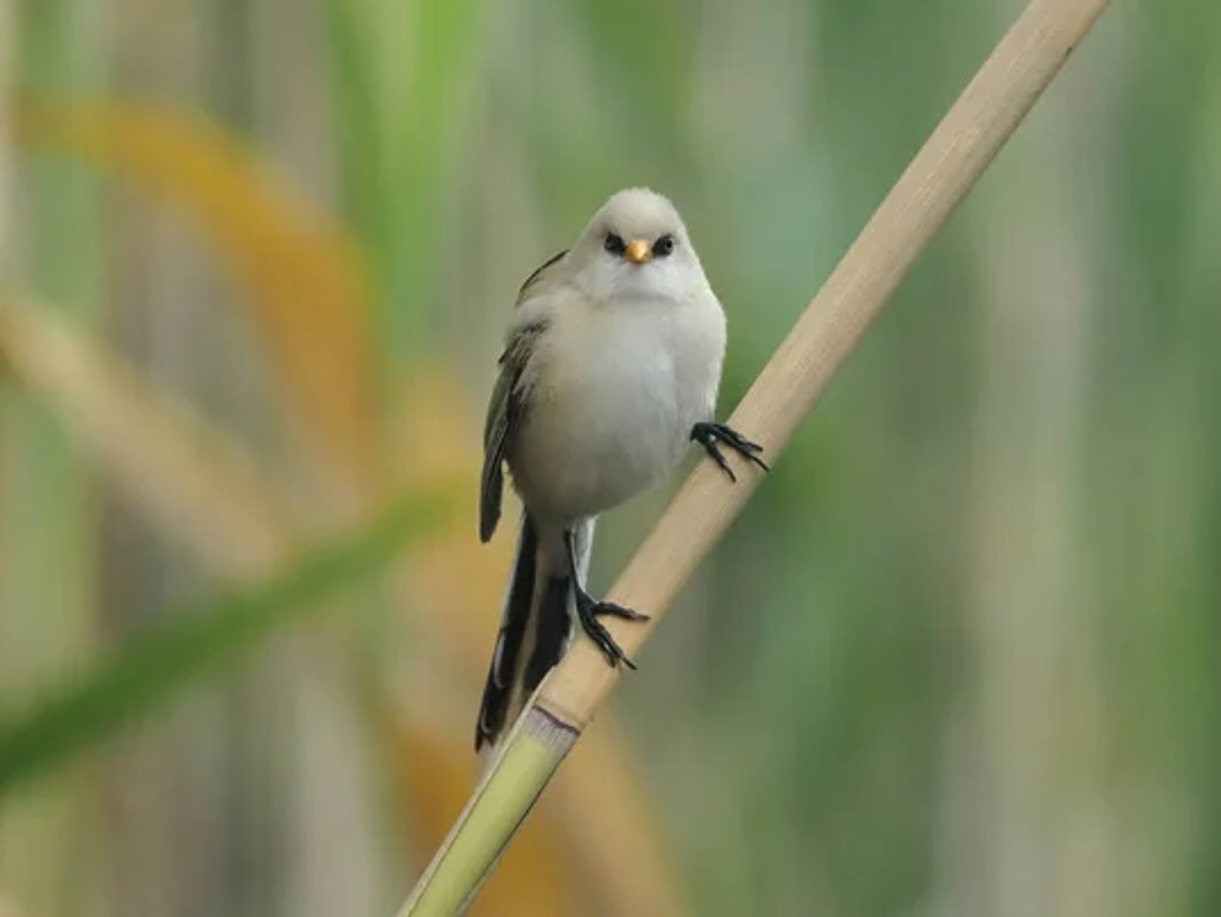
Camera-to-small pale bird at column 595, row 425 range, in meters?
0.544 meters.
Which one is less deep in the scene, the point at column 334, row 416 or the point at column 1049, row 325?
The point at column 334, row 416.
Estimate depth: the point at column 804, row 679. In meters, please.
0.778 meters.
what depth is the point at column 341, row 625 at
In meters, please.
0.678 meters.
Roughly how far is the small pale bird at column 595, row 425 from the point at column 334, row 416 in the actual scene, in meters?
0.119 meters.
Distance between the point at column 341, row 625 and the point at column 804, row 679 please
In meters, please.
0.154 meters.
